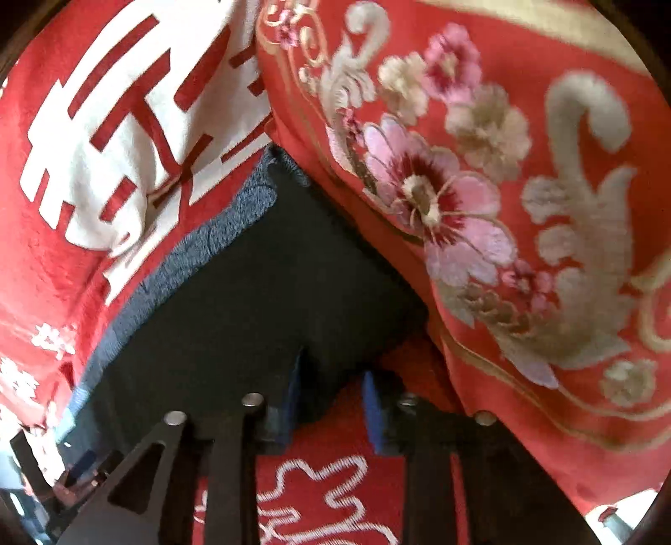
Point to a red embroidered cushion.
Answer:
(503, 210)

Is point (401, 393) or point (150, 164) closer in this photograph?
point (401, 393)

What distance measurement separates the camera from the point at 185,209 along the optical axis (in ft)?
0.734

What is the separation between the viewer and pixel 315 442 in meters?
0.122

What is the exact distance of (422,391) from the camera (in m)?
0.112

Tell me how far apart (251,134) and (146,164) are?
110 millimetres

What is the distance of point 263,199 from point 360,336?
4.35 inches

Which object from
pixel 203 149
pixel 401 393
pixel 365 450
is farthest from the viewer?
pixel 203 149

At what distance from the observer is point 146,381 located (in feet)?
0.535

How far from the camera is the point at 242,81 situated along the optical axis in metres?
0.163

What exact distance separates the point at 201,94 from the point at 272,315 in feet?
0.610

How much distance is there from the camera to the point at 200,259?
0.165 m

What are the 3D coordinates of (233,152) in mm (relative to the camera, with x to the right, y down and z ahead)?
(-97, -133, 225)

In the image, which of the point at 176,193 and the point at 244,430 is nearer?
the point at 244,430

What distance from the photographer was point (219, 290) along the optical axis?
0.513ft

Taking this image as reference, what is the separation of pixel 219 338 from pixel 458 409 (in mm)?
141

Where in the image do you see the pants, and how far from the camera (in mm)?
(260, 302), 145 mm

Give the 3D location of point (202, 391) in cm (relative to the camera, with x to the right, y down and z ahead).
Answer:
(-8.3, 7.1, 14.5)

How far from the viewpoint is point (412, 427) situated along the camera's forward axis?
66 mm
